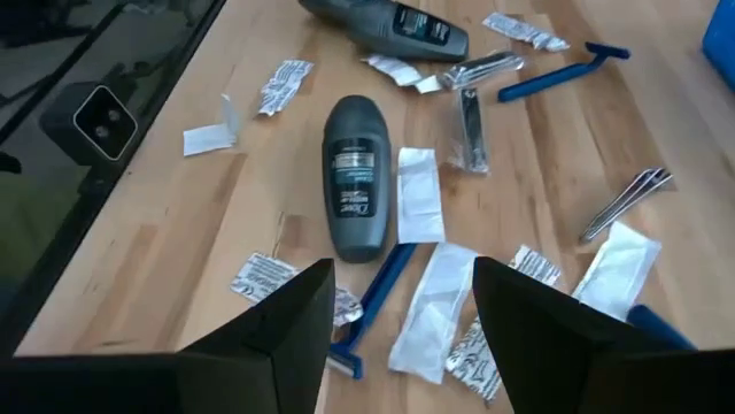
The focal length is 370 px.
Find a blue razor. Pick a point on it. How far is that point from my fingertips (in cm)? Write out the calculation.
Where the fingertips would meet: at (410, 270), depth ≈ 10.9 cm
Blue razor: at (379, 293), depth ≈ 21.2 cm
Forward = object depth - fingertip depth = 21.2 - 10.9 = 10.3 cm
Right of the fingertips ≈ -0.8 cm
Down from the fingertips ≈ 3.1 cm
Distance = √(forward² + right² + down²) = √(10.3² + (-0.8)² + 3.1²) = 10.8 cm
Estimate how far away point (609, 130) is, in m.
0.284
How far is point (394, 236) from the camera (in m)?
0.240
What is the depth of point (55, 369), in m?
0.034
